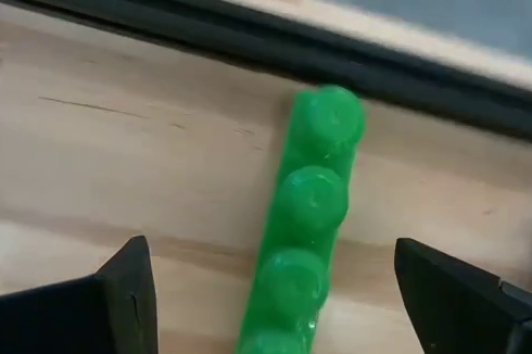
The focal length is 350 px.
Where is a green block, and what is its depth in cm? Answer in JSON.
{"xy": [308, 207], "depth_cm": 13.0}
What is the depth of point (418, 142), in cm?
17.6
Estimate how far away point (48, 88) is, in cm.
16.0
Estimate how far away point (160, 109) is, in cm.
16.4
